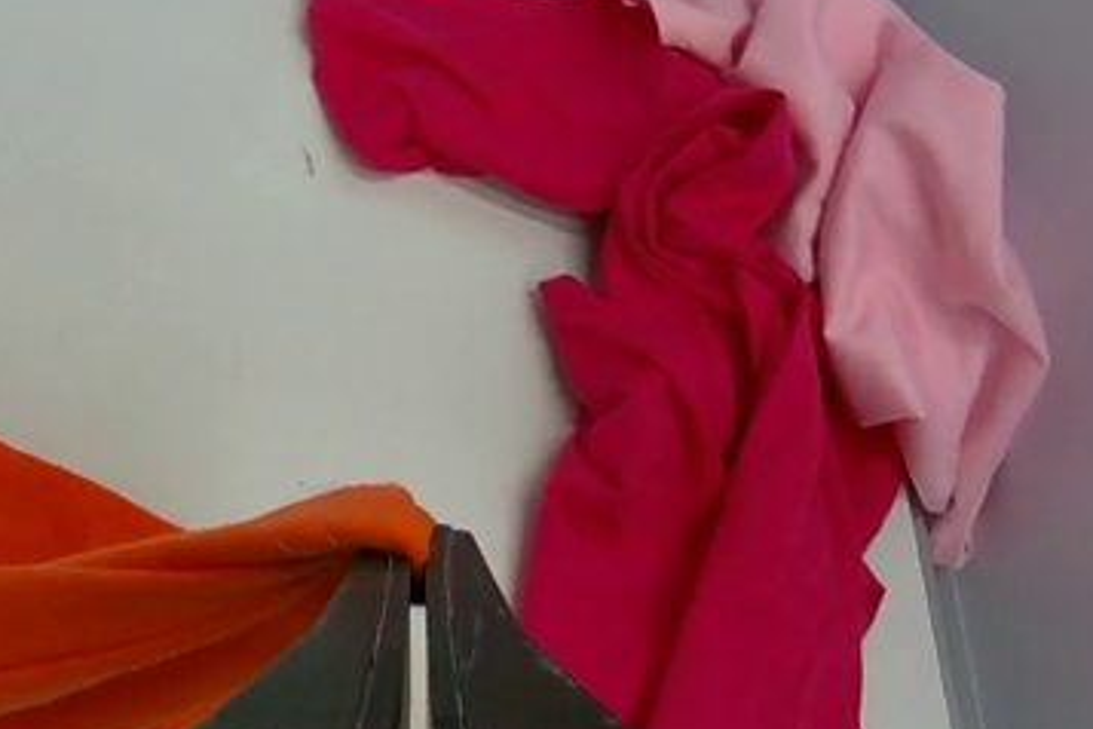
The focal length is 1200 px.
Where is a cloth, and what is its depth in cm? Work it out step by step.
Location: (938, 350)
Edges: (777, 246), (1002, 109)
Size in the image = sqrt((1002 - 777)**2 + (246 - 109)**2) = 263 px
Physical size ~ 10.5 cm
Depth = focal length * physical size / size in the image = 1200 * 10.5 / 263 = 47.9 cm
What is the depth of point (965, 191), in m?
0.491
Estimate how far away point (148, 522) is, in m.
0.414
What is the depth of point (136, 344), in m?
0.445
